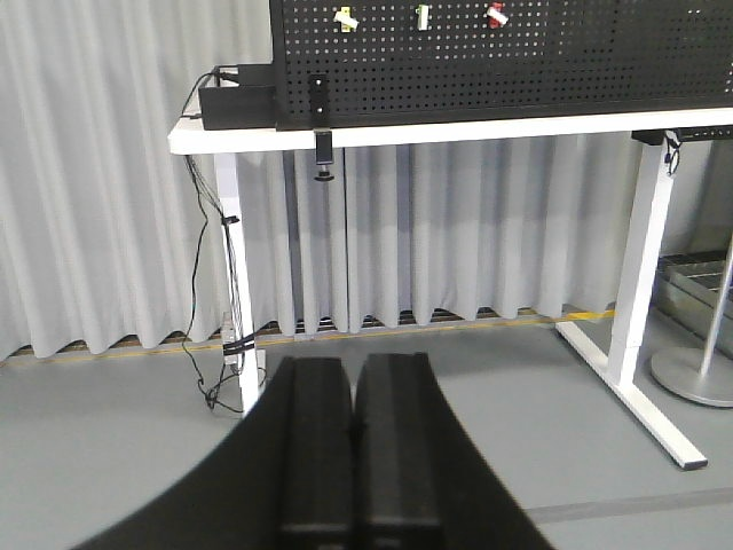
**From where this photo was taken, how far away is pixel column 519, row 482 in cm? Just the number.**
134.6

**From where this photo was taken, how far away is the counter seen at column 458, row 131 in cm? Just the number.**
100.5

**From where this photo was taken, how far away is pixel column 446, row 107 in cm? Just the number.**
100.4

